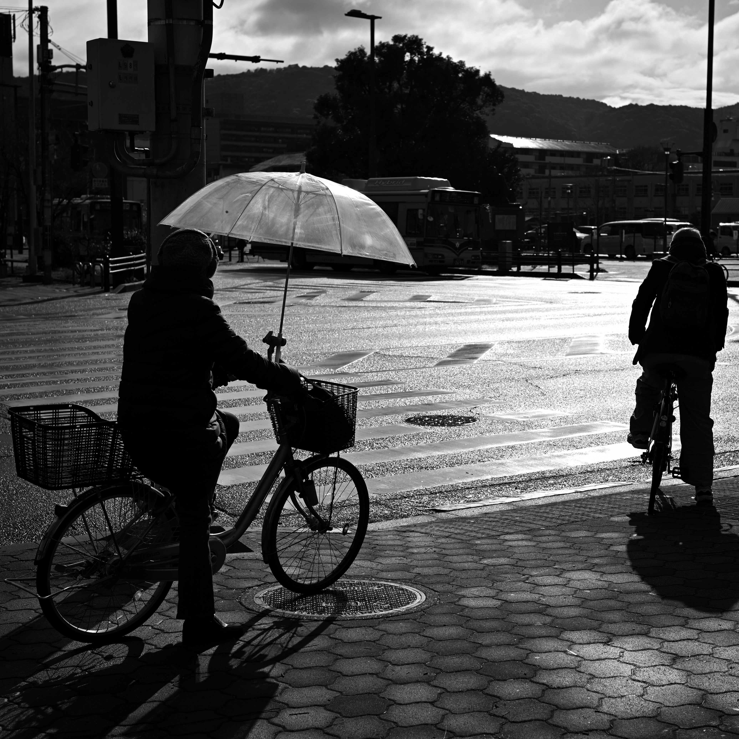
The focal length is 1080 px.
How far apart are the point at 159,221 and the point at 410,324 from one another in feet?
43.3

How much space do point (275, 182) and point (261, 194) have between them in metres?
0.10

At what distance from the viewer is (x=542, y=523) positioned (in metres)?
6.68

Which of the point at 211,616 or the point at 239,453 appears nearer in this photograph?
the point at 211,616

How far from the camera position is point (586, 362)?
14641 millimetres

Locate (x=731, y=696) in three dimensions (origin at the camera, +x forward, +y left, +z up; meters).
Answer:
(3.94, -1.33, -1.20)

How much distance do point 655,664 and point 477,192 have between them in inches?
1992

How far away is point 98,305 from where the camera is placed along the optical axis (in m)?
24.5

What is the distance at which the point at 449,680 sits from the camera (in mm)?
4137

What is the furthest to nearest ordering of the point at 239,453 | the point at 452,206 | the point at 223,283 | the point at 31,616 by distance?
1. the point at 452,206
2. the point at 223,283
3. the point at 239,453
4. the point at 31,616

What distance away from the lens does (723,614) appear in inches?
192

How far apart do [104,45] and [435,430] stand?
4.31m

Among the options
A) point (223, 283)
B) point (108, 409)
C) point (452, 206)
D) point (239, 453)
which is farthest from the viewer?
point (452, 206)

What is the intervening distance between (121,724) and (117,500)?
3.38 ft

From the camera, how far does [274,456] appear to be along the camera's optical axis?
5.44m

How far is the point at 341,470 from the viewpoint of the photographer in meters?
5.39

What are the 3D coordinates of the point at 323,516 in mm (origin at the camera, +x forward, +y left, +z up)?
(5324, 226, -725)

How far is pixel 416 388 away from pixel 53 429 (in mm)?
8264

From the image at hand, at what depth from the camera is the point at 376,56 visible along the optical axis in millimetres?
62156

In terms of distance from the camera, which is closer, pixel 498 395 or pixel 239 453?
pixel 239 453

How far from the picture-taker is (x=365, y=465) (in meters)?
8.37

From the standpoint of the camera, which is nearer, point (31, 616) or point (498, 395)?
point (31, 616)

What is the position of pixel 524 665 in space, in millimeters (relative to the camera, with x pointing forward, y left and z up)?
(4273, -617, -1177)
